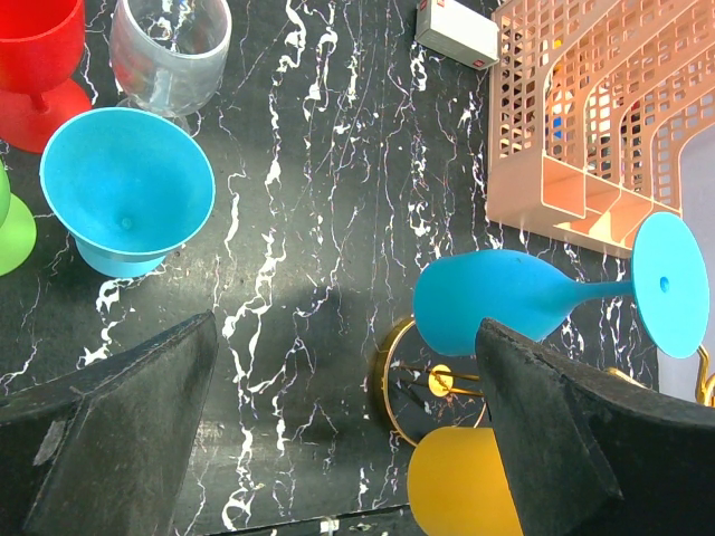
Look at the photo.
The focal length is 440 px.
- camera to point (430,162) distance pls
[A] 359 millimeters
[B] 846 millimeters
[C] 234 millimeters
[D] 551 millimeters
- [D] 551 millimeters
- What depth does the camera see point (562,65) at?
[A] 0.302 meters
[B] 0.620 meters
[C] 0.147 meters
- [B] 0.620 meters
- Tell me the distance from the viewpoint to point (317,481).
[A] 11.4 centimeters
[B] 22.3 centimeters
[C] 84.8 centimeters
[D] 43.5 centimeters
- [D] 43.5 centimeters
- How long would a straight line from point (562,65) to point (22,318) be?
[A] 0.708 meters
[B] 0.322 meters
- [A] 0.708 meters
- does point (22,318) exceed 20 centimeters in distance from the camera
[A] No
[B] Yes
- [B] Yes
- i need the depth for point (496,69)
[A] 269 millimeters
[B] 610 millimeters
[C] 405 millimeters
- [B] 610 millimeters
